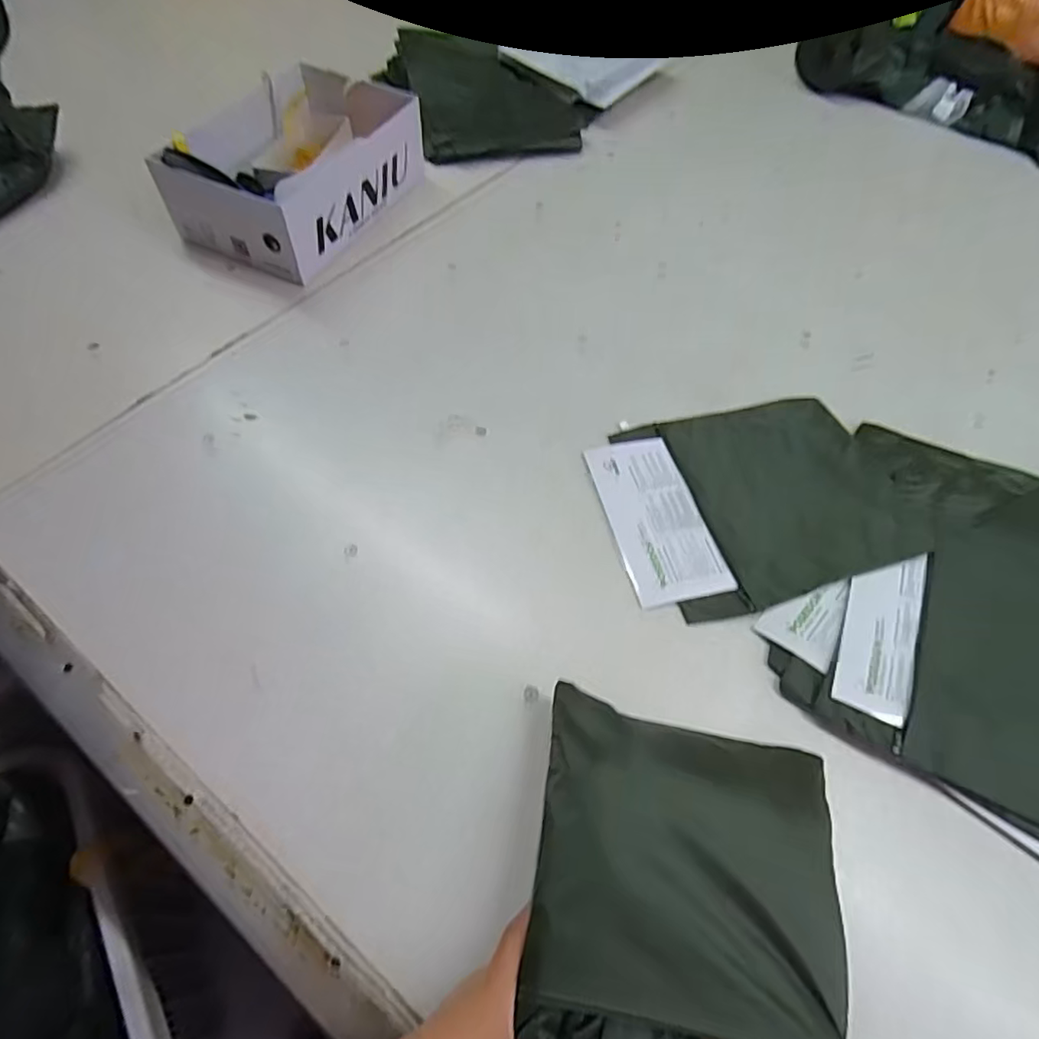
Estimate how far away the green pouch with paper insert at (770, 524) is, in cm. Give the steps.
Edge pixels: (681, 611), (928, 522)
Real size: about 30.3 cm
Apparent size = sqrt((928 - 681)^2 + (611 - 522)^2) = 263 px
Focal length: about 580 px
Distance from the camera = focal length * real size / apparent size = 580 * 30.3 / 263 = 66.8 cm
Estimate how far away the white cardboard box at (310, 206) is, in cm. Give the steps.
Edge pixels: (191, 244), (412, 94)
Real size: about 43.0 cm
Apparent size = sqrt((412 - 191)^2 + (244 - 94)^2) = 267 px
Distance from the camera = focal length * real size / apparent size = 580 * 43.0 / 267 = 93.4 cm
